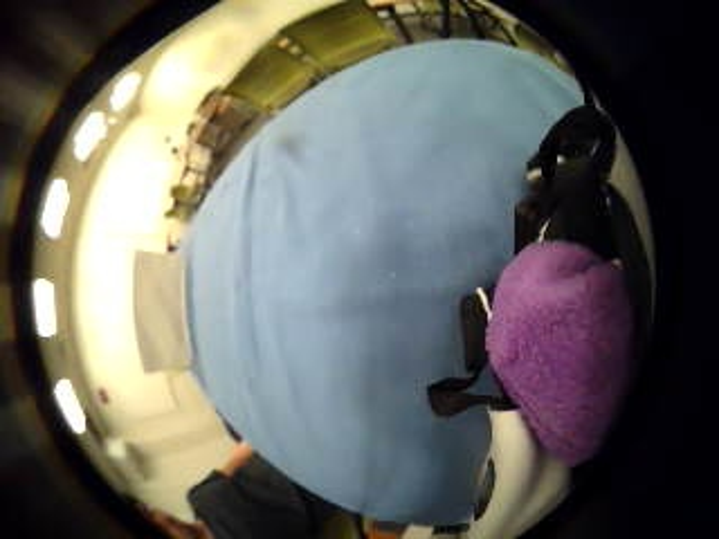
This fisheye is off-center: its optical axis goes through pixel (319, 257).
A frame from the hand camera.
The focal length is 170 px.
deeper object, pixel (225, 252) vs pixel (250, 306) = pixel (225, 252)
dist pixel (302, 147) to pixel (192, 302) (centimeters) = 39
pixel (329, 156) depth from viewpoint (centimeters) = 11
